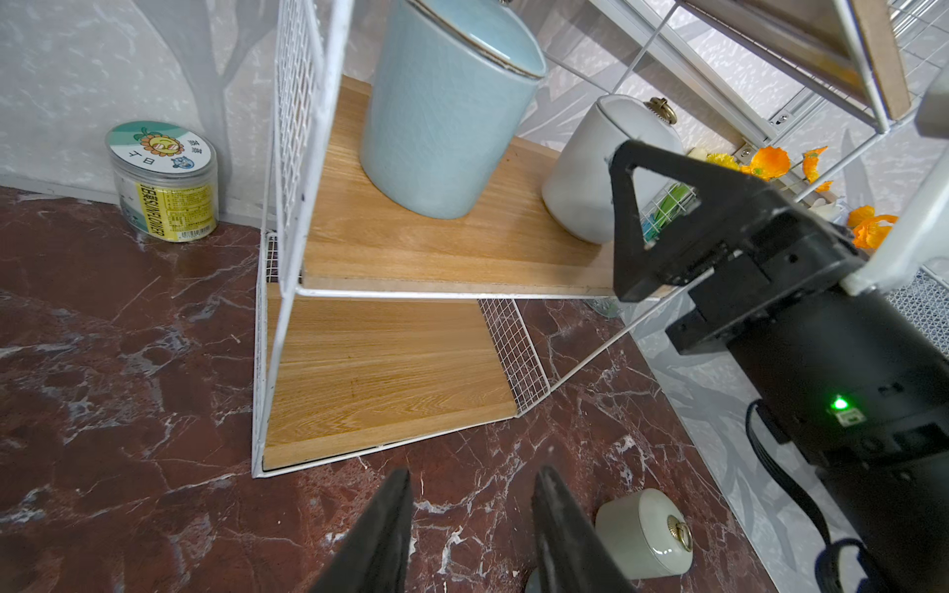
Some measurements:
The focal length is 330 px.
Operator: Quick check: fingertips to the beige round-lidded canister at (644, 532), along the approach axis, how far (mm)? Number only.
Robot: 146
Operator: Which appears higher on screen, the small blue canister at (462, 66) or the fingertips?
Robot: The small blue canister at (462, 66)
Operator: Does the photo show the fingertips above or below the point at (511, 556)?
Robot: Above
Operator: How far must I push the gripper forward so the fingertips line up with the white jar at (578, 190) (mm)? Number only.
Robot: 187
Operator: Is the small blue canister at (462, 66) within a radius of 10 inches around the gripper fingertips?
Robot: Yep
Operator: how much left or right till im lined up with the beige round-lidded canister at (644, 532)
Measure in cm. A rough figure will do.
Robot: 18 right
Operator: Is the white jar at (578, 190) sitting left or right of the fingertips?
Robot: right
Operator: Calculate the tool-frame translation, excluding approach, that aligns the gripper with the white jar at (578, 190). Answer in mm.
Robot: 78 right, 42 up
